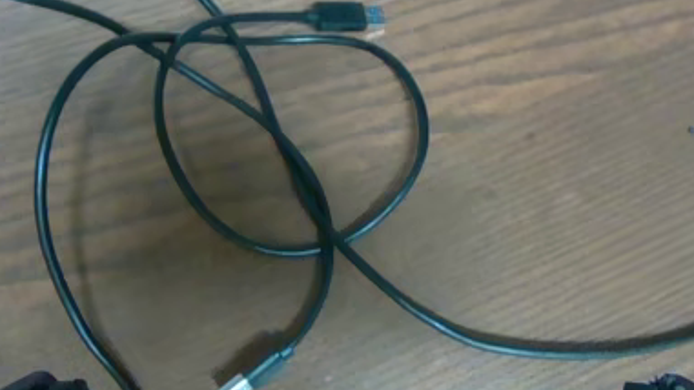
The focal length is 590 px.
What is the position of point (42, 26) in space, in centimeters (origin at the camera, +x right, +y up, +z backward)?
(-15.9, 8.8, -31.1)

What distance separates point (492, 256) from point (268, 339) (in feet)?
0.36

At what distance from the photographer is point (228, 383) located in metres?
0.25

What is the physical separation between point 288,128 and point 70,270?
0.395 ft

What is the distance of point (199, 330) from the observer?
261 millimetres

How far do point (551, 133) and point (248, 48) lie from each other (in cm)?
16.3

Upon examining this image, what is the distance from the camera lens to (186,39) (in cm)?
30.8

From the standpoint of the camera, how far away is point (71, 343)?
0.26 metres

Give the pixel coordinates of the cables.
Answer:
[325,243]

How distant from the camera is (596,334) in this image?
267 millimetres

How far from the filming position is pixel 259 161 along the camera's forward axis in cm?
29.0

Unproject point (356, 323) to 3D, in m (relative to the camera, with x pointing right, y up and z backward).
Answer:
(0.004, -0.057, -0.264)

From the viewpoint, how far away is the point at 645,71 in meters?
0.32

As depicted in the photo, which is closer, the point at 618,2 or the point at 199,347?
the point at 199,347

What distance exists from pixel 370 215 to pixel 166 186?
98 millimetres

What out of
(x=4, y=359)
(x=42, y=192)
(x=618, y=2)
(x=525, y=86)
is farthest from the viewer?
(x=618, y=2)

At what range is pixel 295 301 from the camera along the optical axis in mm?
267

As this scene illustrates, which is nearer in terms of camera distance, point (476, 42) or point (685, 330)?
point (685, 330)
